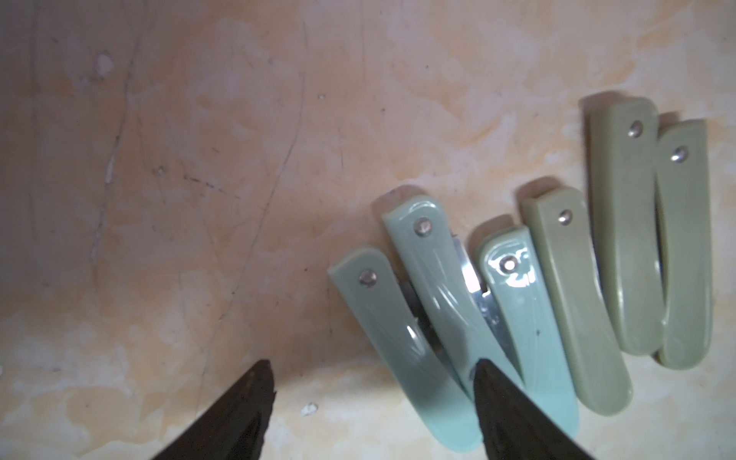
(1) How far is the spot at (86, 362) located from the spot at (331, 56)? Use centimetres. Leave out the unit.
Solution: 14.6
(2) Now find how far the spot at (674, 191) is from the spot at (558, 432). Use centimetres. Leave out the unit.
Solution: 10.5
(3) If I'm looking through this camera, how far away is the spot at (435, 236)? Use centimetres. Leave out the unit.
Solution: 9.7
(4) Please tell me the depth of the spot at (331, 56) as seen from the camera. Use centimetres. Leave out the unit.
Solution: 9.2
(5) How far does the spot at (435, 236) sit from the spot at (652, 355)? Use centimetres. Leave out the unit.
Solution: 12.2
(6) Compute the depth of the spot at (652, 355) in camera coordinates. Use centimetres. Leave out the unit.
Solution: 12.0
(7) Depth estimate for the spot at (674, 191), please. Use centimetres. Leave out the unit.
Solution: 10.3
